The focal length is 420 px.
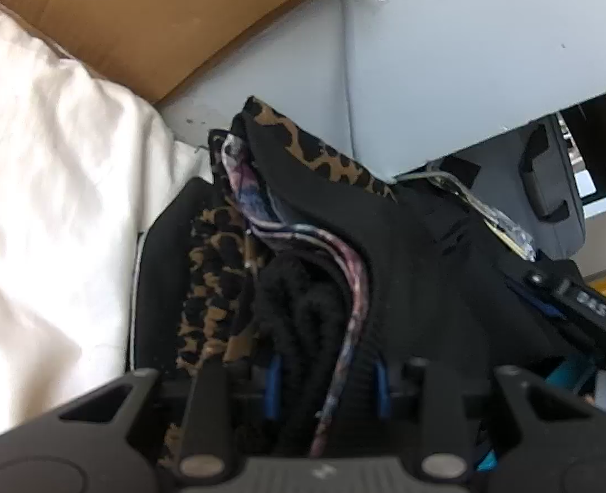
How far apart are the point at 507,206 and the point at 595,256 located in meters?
1.85

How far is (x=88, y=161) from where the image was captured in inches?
8.13

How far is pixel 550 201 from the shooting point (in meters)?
0.59

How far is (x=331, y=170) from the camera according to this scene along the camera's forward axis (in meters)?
0.28

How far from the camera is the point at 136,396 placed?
0.271 ft

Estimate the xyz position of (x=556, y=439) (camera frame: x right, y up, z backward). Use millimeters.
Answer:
(45, -35, -58)

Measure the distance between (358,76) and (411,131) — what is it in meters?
0.08

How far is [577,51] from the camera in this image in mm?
243

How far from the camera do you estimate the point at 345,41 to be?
25.6cm

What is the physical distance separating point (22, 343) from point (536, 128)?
651 millimetres

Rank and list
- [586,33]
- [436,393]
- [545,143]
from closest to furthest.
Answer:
[436,393] < [586,33] < [545,143]

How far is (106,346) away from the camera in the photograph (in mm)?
184

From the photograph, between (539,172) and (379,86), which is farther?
(539,172)

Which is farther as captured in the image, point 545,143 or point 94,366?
point 545,143

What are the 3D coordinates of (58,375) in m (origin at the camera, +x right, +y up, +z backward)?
(-0.115, -0.059, -0.161)

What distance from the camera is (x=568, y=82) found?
27.2cm

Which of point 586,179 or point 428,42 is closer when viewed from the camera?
point 428,42

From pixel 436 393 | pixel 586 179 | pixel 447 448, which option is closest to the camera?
pixel 447 448

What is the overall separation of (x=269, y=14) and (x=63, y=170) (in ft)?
0.47

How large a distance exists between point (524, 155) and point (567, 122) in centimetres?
18.2

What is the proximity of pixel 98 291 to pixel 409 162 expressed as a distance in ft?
0.95

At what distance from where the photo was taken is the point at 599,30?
22.1cm

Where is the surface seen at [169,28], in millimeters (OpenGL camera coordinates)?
(-83, 132, -217)
